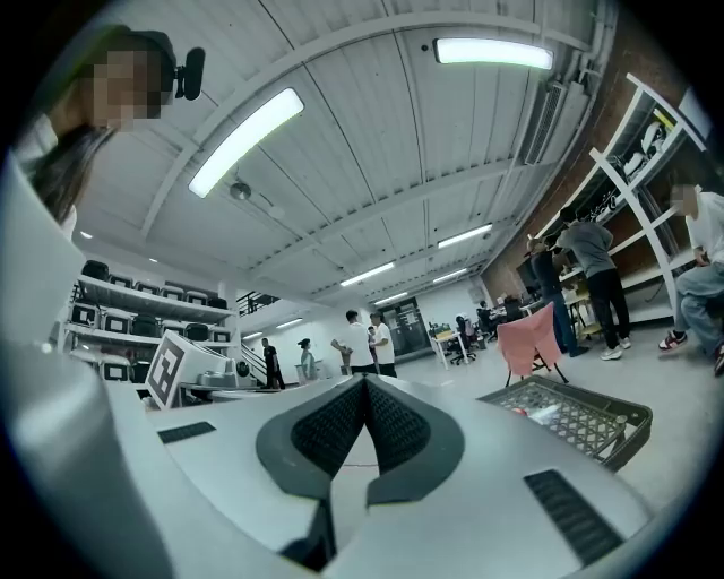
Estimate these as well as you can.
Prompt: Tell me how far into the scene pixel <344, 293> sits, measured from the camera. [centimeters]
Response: 504 cm

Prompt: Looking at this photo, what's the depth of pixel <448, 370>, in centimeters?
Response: 336 cm

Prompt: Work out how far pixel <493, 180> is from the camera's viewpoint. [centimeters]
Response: 222 cm

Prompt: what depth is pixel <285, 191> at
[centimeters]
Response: 177 cm

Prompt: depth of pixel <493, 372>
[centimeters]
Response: 229 cm

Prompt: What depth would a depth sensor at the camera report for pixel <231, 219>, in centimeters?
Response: 182 cm

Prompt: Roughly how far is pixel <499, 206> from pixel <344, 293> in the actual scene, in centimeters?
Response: 454 cm

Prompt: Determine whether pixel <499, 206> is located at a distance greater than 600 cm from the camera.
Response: no

